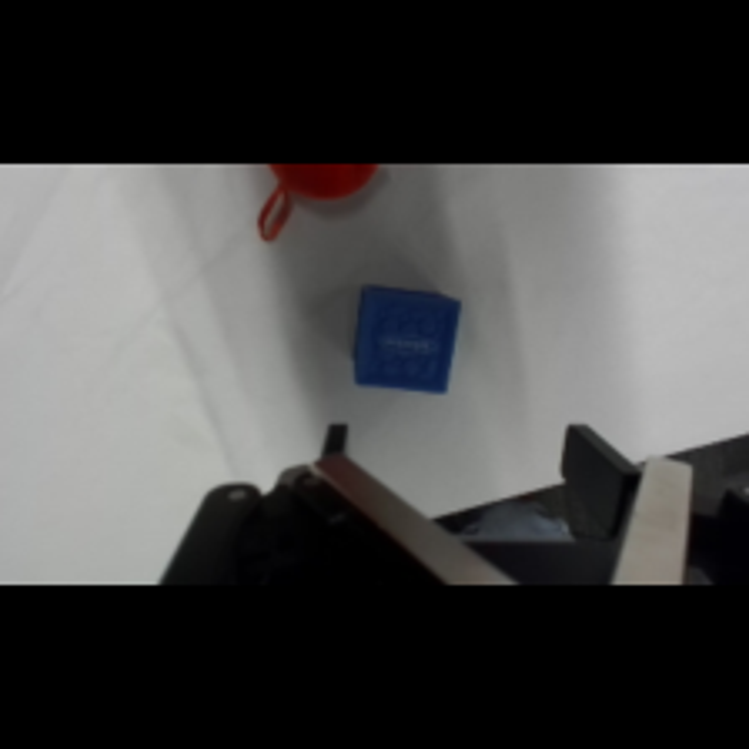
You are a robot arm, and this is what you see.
What would you say the width of the blue cube is? No need to be exact.
55 millimetres
How far from the camera would you say the blue cube is? No need to be exact.
228 millimetres
